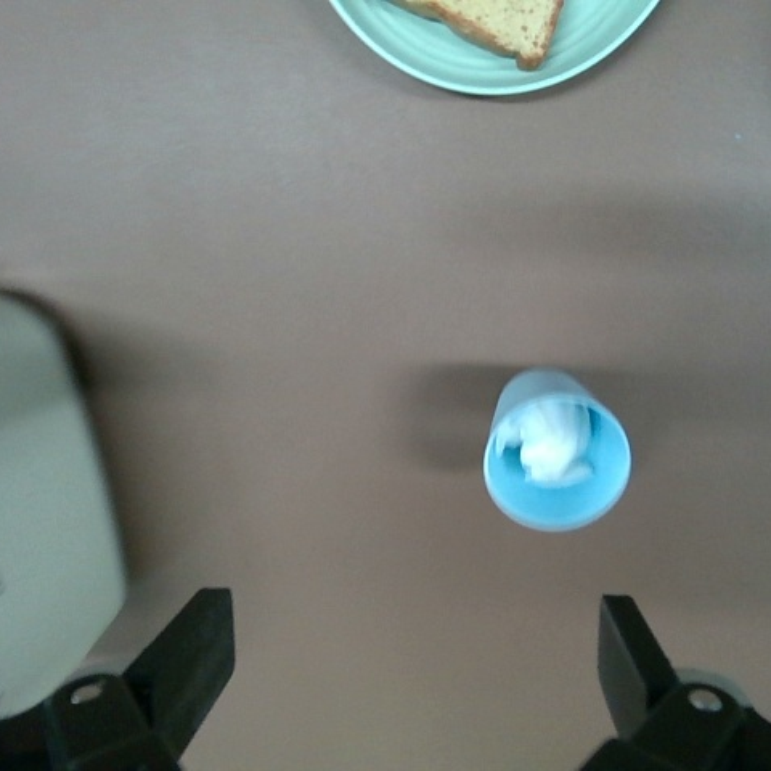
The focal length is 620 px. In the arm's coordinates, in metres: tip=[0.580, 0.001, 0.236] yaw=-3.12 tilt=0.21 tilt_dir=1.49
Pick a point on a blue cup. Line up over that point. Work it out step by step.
Blue cup: pixel (553, 509)
Where the gripper would land: (448, 375)
Gap right in the image ≈ 0.061 m
Gap up in the image ≈ -0.061 m
Image right, in the arm's axes = (cos(yaw), sin(yaw)) = (cos(-3.12), sin(-3.12)) = (-1.000, -0.022)
Image up, in the arm's axes = (-sin(yaw), cos(yaw)) = (0.022, -1.000)
Move = gap right * image right + gap up * image up = 0.061 * (-1.000, -0.022) + (-0.061) * (0.022, -1.000) = (-0.062, 0.060) m
Target = tip + move = (0.580, 0.001) + (-0.062, 0.060) = (0.518, 0.061) m
Length of the move = sqrt((-0.062)^2 + 0.060^2) = 0.086 m
Lined up before the move (within 0.02 m)? 0.086 >= 0.02, so no
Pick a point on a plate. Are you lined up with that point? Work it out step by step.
Plate: pixel (421, 47)
Where the gripper would land: (448, 375)
Gap right in the image ≈ -0.008 m
Gap up in the image ≈ 0.186 m
Image right, in the arm's axes = (cos(yaw), sin(yaw)) = (cos(-3.12), sin(-3.12)) = (-1.000, -0.022)
Image up, in the arm's axes = (-sin(yaw), cos(yaw)) = (0.022, -1.000)
Move = gap right * image right + gap up * image up = -0.008 * (-1.000, -0.022) + 0.186 * (0.022, -1.000) = (0.012, -0.186) m
Target = tip + move = (0.580, 0.001) + (0.012, -0.186) = (0.592, -0.185) m
Length of the move = sqrt(0.012^2 + (-0.186)^2) = 0.186 m
Lined up (within 0.02 m)? 0.186 >= 0.02, so no
